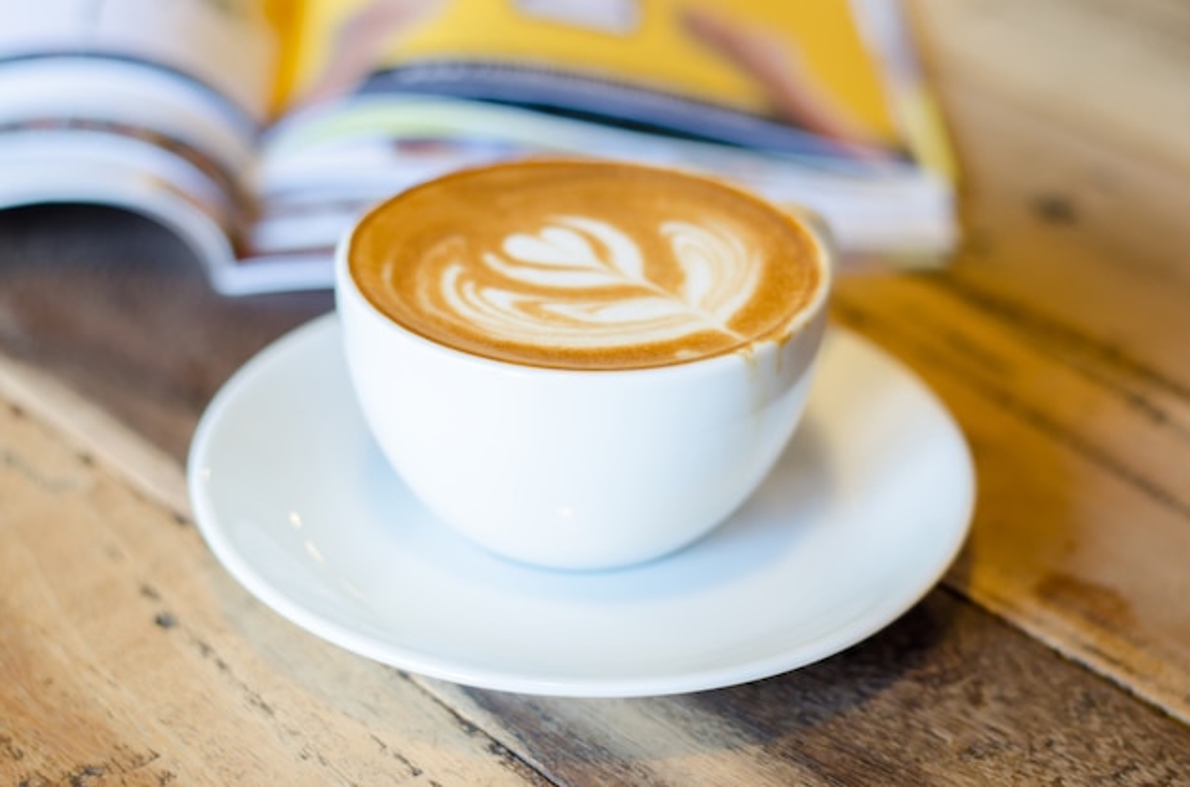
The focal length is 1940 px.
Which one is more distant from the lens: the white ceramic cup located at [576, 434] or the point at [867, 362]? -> The point at [867, 362].
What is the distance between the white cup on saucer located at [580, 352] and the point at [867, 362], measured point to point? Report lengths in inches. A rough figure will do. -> Approx. 4 inches.
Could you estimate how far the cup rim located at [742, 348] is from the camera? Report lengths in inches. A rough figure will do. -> Approx. 14 inches.
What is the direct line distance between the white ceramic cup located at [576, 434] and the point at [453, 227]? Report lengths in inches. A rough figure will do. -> Approx. 3 inches.
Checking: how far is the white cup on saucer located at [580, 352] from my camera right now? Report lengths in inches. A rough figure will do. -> Approx. 14 inches.
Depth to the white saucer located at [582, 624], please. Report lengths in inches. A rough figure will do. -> Approx. 15 inches.
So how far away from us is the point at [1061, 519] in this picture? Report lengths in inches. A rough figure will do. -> Approx. 17 inches.
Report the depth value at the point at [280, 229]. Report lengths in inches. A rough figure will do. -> Approx. 20 inches.
